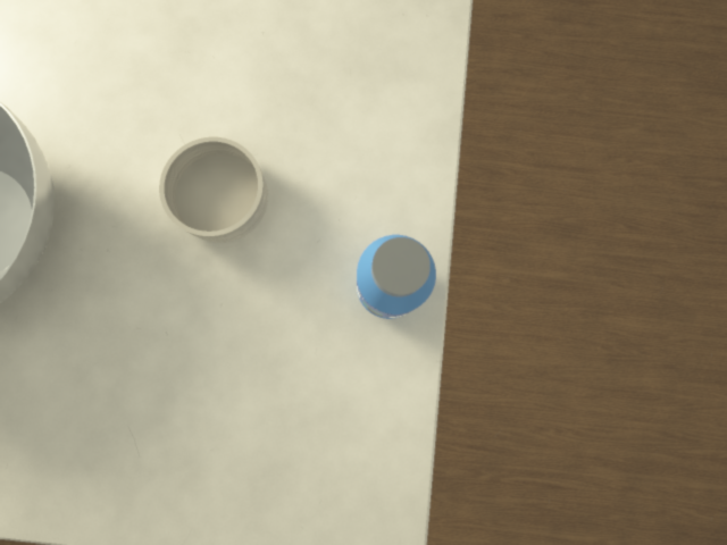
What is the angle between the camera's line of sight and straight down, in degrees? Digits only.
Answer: 8
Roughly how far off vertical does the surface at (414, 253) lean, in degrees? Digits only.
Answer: 90
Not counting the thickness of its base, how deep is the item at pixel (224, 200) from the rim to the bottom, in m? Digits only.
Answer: 0.020
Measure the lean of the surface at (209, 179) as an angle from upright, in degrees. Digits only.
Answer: 90
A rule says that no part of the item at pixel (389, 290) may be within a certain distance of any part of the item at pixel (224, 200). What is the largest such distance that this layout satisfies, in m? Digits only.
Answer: 0.080
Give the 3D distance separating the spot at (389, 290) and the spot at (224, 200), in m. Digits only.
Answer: 0.160
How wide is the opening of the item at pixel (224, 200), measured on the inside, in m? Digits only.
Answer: 0.063
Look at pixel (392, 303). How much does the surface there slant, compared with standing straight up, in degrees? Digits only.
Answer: 28
